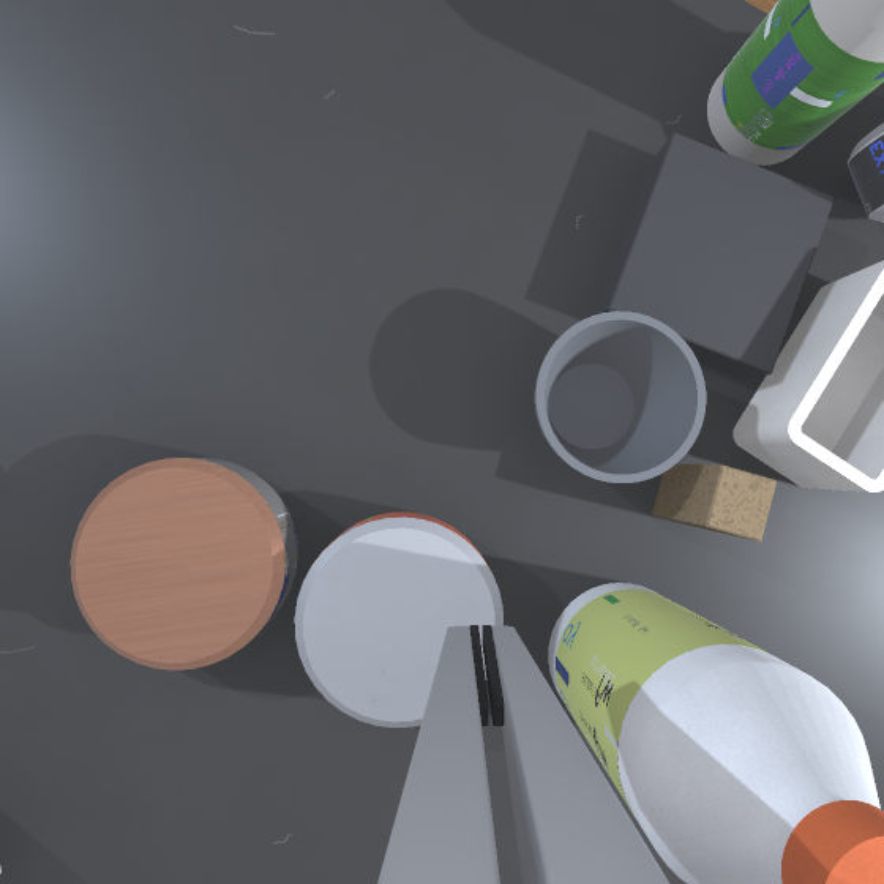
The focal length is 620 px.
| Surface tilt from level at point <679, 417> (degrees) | 79 |
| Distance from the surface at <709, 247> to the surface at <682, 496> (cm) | 10.9 |
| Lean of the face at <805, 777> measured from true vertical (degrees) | 32 |
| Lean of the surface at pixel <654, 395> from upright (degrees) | 18 |
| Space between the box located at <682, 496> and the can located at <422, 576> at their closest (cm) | 8.1 |
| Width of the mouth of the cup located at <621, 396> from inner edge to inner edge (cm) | 6.1 |
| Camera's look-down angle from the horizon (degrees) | 87 |
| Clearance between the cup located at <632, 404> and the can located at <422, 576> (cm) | 5.1 |
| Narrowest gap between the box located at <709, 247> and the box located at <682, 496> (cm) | 4.8 |
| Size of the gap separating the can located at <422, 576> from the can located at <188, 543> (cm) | 0.7 |
